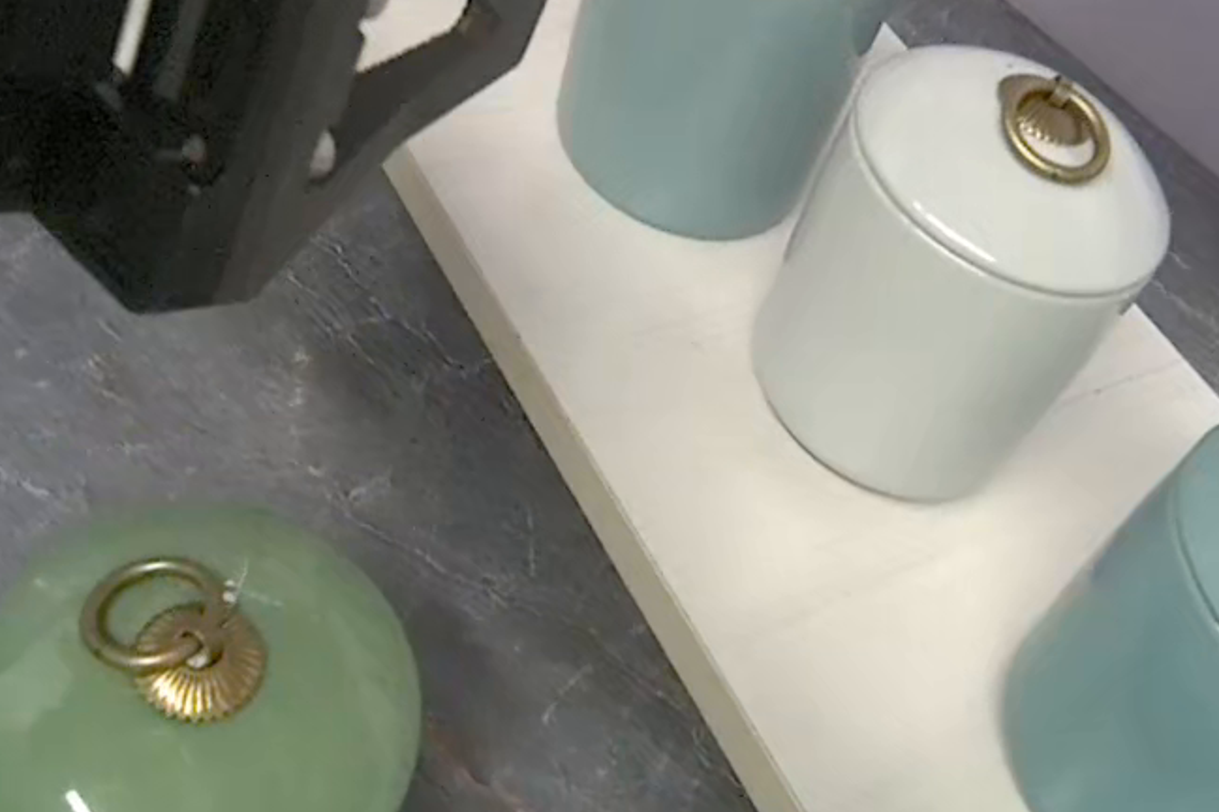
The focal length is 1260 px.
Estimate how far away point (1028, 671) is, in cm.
27.8
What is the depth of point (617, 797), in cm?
32.6
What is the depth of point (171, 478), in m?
0.35
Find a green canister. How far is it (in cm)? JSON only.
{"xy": [190, 685], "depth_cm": 20.9}
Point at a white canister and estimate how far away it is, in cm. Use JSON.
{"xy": [979, 239], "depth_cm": 26.2}
